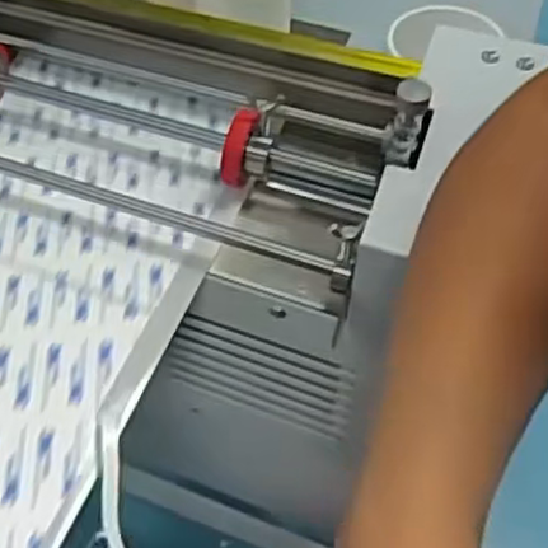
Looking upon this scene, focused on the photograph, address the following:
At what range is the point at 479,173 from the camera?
0.394 m

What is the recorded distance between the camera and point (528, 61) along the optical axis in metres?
0.536

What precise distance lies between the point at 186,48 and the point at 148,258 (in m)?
0.158

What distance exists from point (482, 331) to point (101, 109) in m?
0.312

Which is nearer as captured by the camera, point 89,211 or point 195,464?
point 89,211

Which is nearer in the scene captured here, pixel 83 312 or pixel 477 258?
pixel 477 258

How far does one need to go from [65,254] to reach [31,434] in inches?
4.66

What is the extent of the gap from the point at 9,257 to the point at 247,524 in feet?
2.136

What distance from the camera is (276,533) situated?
1081mm

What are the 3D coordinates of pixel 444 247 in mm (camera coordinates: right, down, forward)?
(72, -13, 391)

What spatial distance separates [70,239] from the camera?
1.724 ft

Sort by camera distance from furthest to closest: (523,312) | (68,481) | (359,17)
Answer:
(359,17) → (68,481) → (523,312)

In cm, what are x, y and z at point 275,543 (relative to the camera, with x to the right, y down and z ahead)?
(-0.3, 30.5, 108.4)

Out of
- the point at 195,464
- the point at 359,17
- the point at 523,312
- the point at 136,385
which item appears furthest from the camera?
the point at 359,17

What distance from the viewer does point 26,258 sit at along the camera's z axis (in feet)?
1.691

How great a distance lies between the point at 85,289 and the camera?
502mm

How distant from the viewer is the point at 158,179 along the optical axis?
0.566 meters

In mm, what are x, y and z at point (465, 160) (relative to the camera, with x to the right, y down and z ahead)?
(85, -51, 402)

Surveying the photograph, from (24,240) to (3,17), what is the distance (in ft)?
0.628

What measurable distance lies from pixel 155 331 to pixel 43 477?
9.9 cm

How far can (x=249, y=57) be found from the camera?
0.573 m

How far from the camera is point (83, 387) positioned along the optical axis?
46.4 centimetres

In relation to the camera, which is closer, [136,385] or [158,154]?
[136,385]
